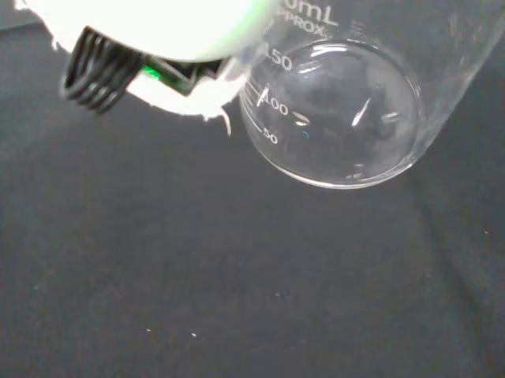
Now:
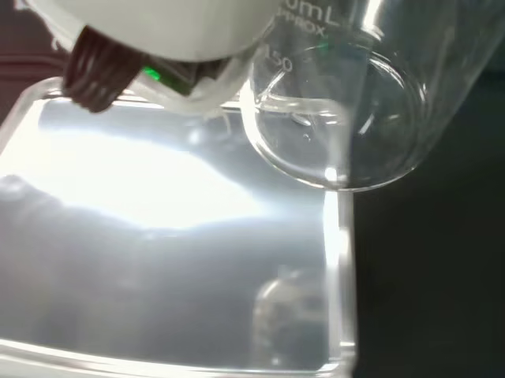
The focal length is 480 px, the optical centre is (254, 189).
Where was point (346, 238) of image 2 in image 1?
out of view
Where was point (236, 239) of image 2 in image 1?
out of view
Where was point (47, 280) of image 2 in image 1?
out of view
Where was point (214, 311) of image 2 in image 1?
out of view
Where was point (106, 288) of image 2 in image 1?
out of view
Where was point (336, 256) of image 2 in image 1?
out of view
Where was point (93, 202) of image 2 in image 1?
out of view
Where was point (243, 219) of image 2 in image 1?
out of view
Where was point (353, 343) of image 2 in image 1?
out of view
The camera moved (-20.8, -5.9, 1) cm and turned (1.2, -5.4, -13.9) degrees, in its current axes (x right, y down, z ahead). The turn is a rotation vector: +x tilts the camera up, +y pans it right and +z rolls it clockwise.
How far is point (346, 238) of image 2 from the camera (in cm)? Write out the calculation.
In image 1: out of view, so can't triangulate
Estimated depth ≈ 30.2 cm
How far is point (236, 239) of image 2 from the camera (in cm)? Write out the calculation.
In image 1: out of view, so can't triangulate
Estimated depth ≈ 30.1 cm
